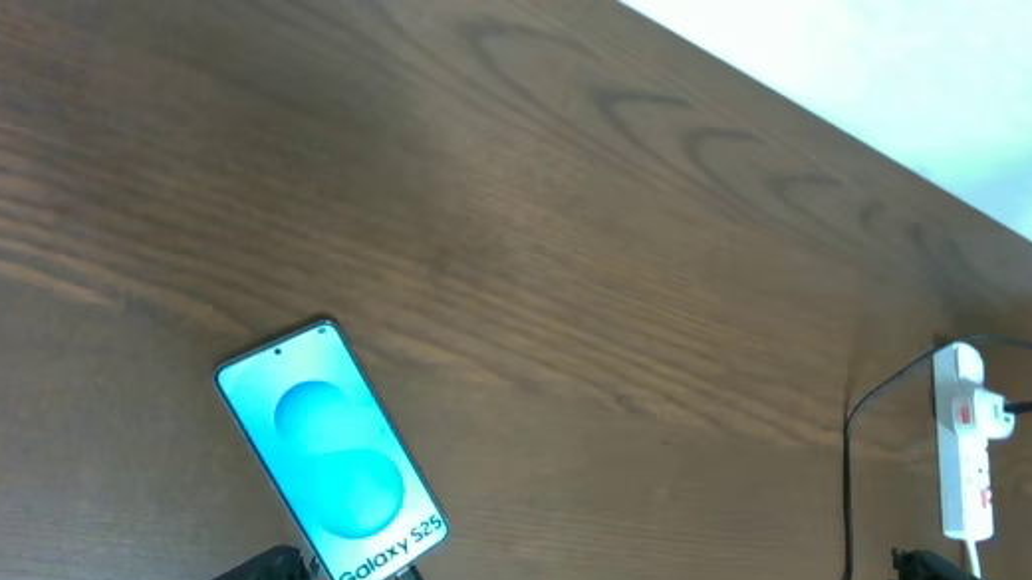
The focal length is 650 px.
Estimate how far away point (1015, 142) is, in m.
0.694
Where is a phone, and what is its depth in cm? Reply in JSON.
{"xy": [304, 404], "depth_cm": 35.2}
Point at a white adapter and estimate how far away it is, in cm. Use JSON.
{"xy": [975, 420], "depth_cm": 64.1}
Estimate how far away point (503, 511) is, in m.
0.413
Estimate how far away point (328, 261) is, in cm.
38.1
